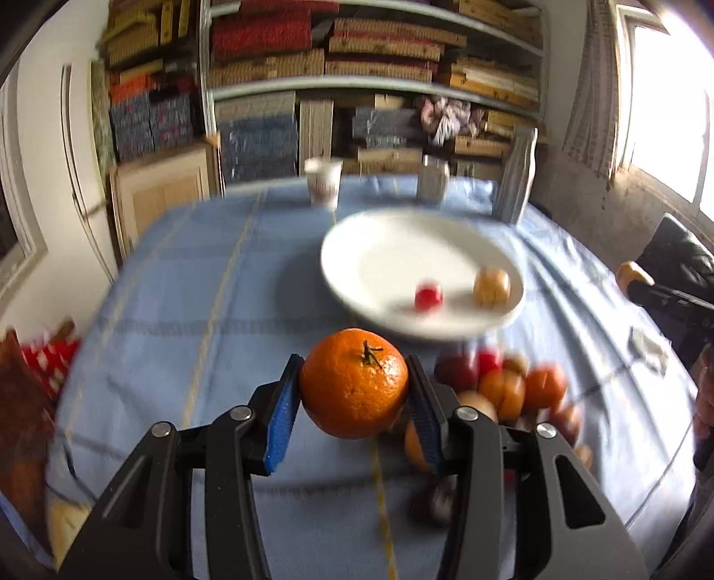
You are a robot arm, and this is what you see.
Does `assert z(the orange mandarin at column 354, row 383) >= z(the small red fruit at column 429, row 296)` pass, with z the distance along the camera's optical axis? no
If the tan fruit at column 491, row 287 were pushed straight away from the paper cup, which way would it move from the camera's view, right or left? right
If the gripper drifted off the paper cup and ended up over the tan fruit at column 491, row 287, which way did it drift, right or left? right
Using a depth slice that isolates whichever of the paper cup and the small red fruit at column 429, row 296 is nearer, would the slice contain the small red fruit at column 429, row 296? yes
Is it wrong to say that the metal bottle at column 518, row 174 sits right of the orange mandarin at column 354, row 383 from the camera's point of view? no
